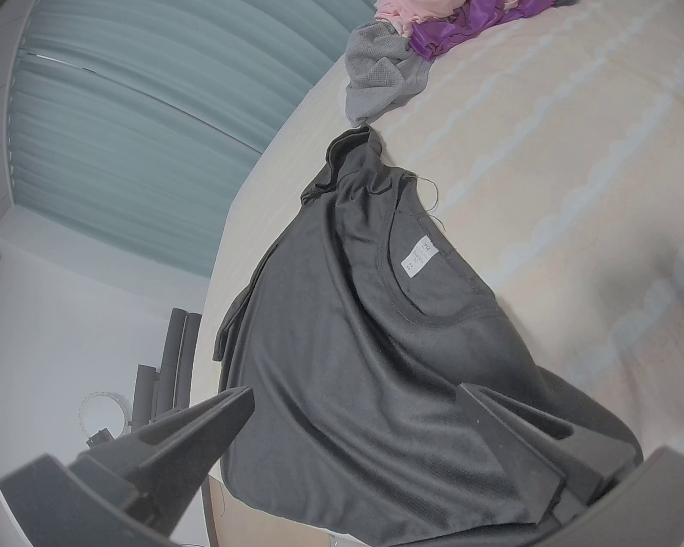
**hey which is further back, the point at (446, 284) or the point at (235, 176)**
My answer is the point at (235, 176).

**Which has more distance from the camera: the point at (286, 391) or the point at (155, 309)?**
the point at (155, 309)

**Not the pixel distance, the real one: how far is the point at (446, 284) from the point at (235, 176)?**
Looks like 71.6 in.

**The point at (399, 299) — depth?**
6.7 in from the camera.

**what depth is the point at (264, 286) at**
Approximately 15.3 in.

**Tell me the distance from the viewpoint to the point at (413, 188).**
It's 7.9 in away.

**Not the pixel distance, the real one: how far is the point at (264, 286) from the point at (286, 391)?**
Estimated: 7.9 in.

